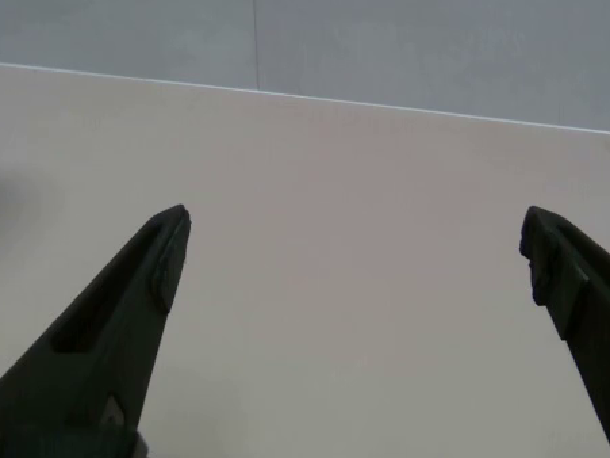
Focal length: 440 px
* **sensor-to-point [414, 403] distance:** 310 millimeters.
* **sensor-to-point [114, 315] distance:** 81 millimeters.
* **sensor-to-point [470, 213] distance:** 455 millimeters.
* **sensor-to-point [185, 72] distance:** 762 millimeters.
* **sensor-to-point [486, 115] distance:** 697 millimeters.
